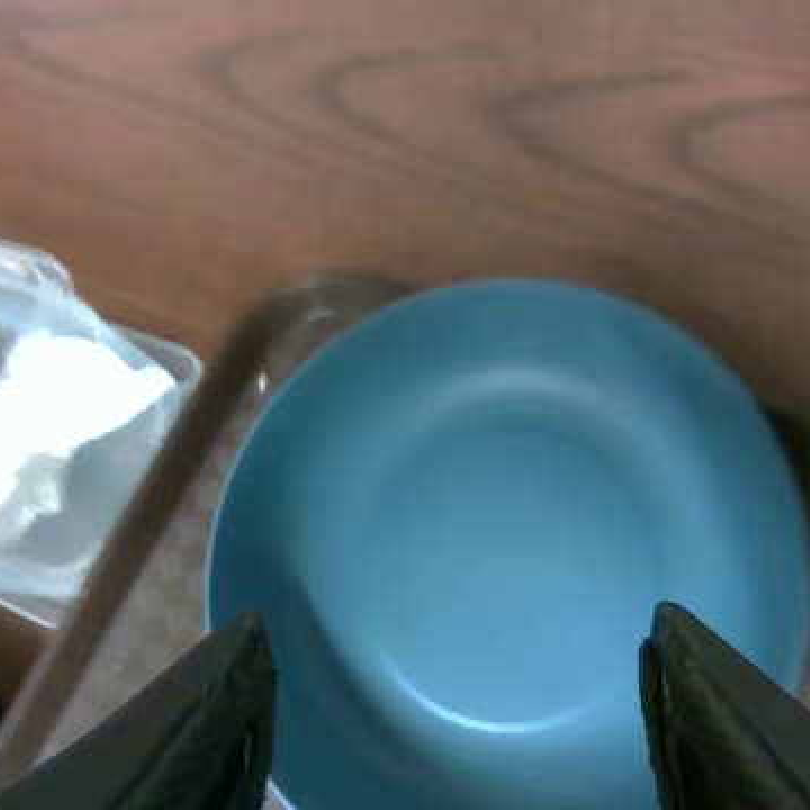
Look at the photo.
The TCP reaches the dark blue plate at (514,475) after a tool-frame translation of 2.6 cm right, 7.9 cm down and 18.5 cm forward.
